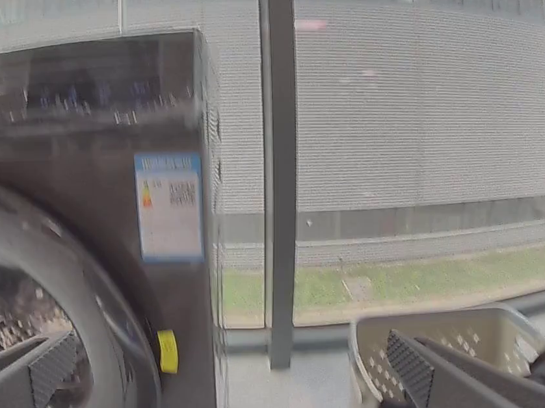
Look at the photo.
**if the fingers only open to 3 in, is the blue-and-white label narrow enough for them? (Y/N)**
Y.

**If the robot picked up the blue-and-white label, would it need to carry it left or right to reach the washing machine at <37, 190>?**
left

